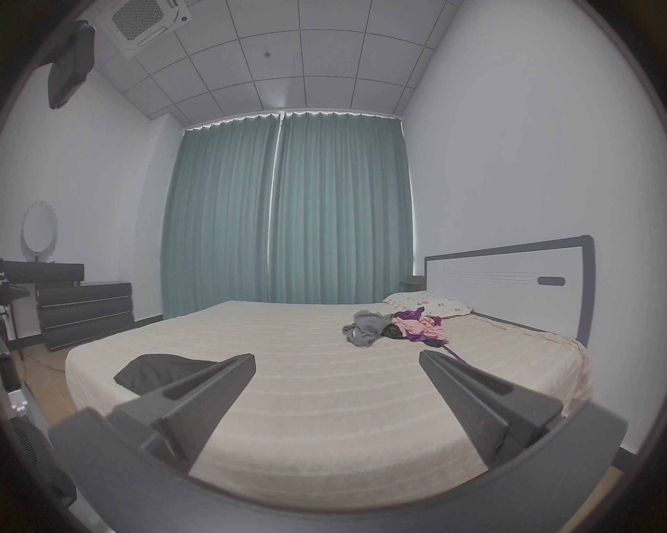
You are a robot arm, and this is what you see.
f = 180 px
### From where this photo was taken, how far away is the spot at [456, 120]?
It's 102.6 cm away.

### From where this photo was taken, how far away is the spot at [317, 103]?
It's 190.2 cm away.

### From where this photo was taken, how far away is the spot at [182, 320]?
It's 86.4 cm away.

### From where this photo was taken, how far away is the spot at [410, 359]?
It's 56.9 cm away.

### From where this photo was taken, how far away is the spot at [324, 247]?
It's 200.6 cm away.

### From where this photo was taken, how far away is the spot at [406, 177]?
It's 206.5 cm away.

